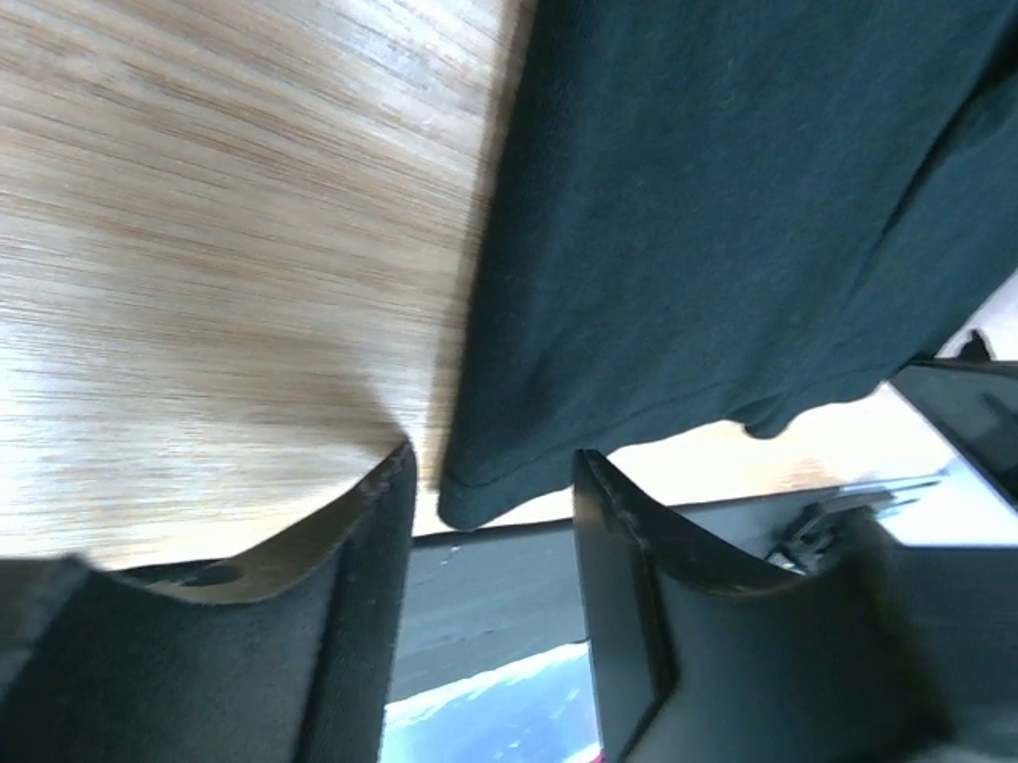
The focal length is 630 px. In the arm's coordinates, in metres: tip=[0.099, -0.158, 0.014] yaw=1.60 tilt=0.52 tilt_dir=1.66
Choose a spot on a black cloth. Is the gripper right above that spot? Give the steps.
Black cloth: pixel (754, 207)
Going straight down, the gripper lands at: (488, 449)
Offset right in the image ≈ 0.072 m
Offset up in the image ≈ 0.044 m
Image right, in the arm's axes = (cos(yaw), sin(yaw)) = (cos(1.60), sin(1.60)) = (-0.029, 1.000)
Image up, in the arm's axes = (-sin(yaw), cos(yaw)) = (-1.000, -0.029)
Move = offset right · image right + offset up · image up = 0.072 · (-0.029, 1.000) + 0.044 · (-1.000, -0.029) = (-0.046, 0.071) m
New position = tip + move = (0.099, -0.158) + (-0.046, 0.071) = (0.053, -0.087) m
Distance to move = √((-0.046)² + 0.071²) = 0.085 m
Lined up (within 0.02 m)? 0.085 ≥ 0.02, so no
